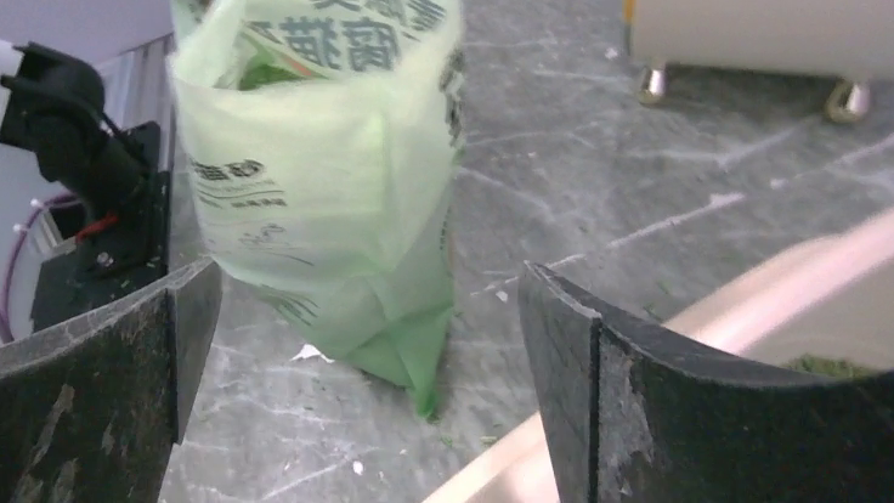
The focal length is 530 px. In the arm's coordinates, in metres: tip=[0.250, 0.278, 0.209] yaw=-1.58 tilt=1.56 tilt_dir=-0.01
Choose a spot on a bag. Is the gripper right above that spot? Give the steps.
Bag: at (316, 60)
Spot straight below the gripper: (470, 460)
Error right in the image ≈ -0.012 m
Error up in the image ≈ 0.068 m
Image right, in the arm's axes = (cos(yaw), sin(yaw)) = (cos(-1.58), sin(-1.58)) = (-0.009, -1.000)
Image up, in the arm's axes = (-sin(yaw), cos(yaw)) = (1.000, -0.009)
Move = error right · image right + error up · image up = -0.012 · (-0.009, -1.000) + 0.068 · (1.000, -0.009) = (0.068, 0.011) m
New position = tip + move = (0.250, 0.278) + (0.068, 0.011) = (0.318, 0.289) m
Length of the move = √(0.068² + 0.011²) = 0.069 m
Lined up (within 0.02 m)? 0.069 ≥ 0.02, so no
